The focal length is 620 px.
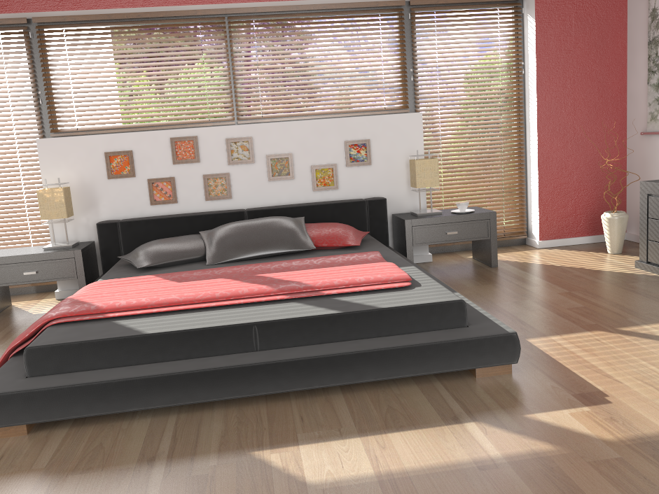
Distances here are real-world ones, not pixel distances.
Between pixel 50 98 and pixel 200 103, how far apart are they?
113 cm

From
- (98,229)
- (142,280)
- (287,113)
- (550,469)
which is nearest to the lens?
(550,469)

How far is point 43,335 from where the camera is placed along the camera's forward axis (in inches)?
104

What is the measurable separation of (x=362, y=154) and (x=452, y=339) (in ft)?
8.33

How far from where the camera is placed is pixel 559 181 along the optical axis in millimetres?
5226

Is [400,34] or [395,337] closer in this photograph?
[395,337]

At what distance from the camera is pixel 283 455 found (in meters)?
2.10

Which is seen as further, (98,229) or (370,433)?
(98,229)

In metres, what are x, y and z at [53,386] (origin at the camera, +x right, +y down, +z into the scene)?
(-1.05, 0.53, 2.38)

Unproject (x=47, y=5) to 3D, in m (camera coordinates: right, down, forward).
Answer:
(-2.03, -1.75, 4.47)

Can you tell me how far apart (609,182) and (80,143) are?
13.1ft

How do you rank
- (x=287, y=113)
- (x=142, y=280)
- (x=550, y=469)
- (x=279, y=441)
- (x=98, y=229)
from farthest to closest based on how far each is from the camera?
(x=287, y=113)
(x=98, y=229)
(x=142, y=280)
(x=279, y=441)
(x=550, y=469)

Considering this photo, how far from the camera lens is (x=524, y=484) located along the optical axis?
6.01ft

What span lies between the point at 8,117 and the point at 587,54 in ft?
15.2

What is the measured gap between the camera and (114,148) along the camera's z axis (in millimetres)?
4595

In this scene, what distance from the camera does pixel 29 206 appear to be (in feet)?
15.9

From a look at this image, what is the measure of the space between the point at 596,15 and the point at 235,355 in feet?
14.0

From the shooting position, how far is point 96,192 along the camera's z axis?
4.62 meters

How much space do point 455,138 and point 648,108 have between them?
1.51m

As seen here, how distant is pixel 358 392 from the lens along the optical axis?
8.46 ft

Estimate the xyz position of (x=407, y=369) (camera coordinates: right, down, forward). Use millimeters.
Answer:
(322, 505, 2558)

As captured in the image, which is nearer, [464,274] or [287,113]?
[464,274]

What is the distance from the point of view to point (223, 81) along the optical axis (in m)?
4.95
